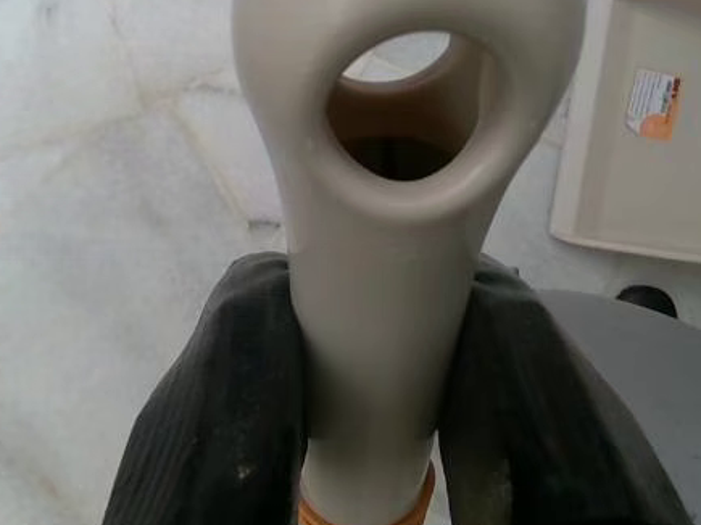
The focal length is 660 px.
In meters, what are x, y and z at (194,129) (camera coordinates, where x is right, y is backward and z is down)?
(-0.154, -0.639, -0.131)

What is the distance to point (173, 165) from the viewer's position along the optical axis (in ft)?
2.10

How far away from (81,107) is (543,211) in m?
0.47

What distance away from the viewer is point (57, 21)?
2.052ft

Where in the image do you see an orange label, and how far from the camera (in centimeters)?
[653,105], 64.2 centimeters

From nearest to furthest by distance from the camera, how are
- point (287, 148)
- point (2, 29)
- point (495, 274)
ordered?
point (287, 148)
point (495, 274)
point (2, 29)

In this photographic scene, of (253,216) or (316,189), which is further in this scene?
(253,216)

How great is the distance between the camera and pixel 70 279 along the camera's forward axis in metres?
0.65

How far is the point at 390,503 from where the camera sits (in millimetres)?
101

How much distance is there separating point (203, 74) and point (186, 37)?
0.133ft

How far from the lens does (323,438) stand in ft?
0.29

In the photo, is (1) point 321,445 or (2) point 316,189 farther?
(1) point 321,445

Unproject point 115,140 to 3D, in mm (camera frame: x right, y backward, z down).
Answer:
(-234, -639, -121)

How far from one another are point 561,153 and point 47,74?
0.51 meters

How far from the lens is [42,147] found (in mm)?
637

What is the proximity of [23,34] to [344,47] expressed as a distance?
2.240ft

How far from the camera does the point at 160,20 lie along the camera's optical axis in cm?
62.9

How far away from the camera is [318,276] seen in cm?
7.0
